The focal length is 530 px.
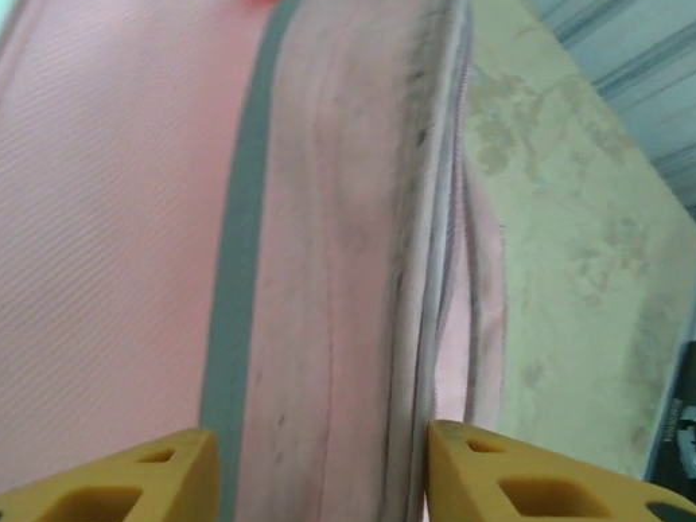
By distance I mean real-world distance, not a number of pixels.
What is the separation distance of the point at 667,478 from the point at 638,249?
0.199 metres

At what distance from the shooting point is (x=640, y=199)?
0.532 meters

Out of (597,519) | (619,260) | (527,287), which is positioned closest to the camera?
(597,519)

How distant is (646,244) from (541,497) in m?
0.507

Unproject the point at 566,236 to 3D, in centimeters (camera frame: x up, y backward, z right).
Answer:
(2.0, -44.2, 17.7)

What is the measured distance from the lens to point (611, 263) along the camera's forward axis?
1.537 ft

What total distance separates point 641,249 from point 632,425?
0.560 feet

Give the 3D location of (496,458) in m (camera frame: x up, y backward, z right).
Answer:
(-0.028, -0.077, 0.021)

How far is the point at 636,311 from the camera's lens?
18.37 inches

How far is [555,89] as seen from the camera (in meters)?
0.508

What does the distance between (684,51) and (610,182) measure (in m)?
0.158

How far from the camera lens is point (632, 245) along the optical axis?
496mm

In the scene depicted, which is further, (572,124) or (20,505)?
(572,124)

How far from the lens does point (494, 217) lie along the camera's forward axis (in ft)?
1.289

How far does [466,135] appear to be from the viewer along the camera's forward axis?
16.16 inches

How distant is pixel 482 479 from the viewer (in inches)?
2.82

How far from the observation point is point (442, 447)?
82 millimetres

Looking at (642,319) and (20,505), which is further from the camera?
(642,319)

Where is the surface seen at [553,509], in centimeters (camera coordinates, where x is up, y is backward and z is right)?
(-3.5, -7.6, 2.9)

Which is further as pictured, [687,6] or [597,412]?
[687,6]

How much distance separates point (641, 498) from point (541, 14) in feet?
2.003

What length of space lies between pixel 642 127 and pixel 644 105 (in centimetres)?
2.5

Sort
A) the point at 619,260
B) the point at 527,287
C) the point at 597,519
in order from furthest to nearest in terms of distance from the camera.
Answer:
the point at 619,260, the point at 527,287, the point at 597,519
